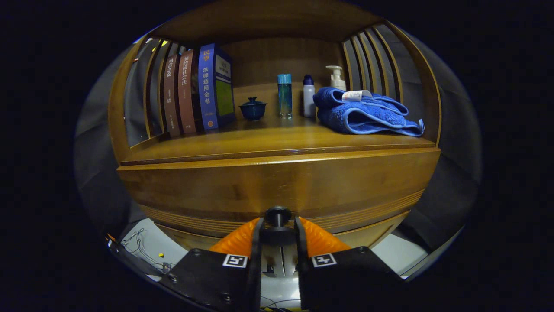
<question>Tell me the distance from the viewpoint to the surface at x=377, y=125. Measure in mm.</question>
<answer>159 millimeters</answer>
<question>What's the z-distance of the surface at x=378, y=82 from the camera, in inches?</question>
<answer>8.9 inches</answer>
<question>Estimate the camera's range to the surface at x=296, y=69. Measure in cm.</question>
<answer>36.3 centimeters</answer>
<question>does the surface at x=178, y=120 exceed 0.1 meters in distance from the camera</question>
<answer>Yep</answer>
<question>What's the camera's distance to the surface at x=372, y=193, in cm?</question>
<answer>13.3 centimeters</answer>
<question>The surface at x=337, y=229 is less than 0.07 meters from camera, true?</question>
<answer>Nope</answer>
